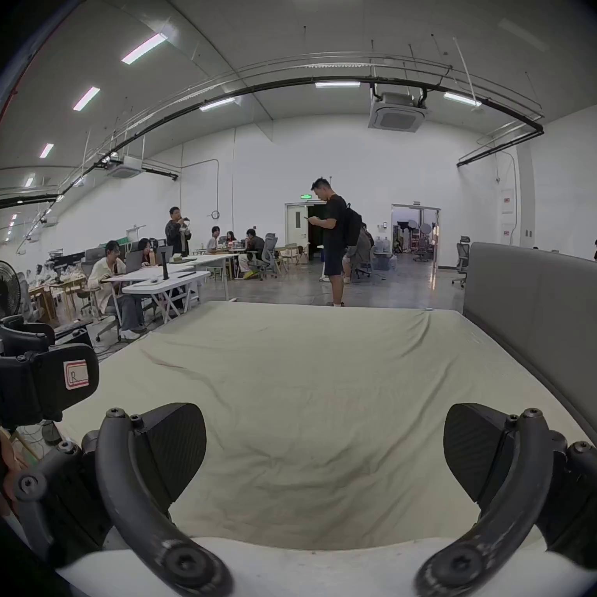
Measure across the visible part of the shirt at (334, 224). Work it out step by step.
Real size ≈ 64.4 cm
Opposite edges: (333, 250), (336, 194)
Apparent size = √((336 - 333)² + (250 - 194)²) = 56 px
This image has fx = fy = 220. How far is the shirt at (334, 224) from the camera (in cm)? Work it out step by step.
Depth = focal length × real size / apparent size = 220 × 64.4 / 56 = 253.0 cm
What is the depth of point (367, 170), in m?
6.249
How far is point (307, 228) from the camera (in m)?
7.049
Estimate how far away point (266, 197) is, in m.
6.820
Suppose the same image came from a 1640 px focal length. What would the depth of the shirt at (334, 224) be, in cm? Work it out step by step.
Depth = focal length × real size / apparent size = 1640 × 64.4 / 56 = 1886.0 cm
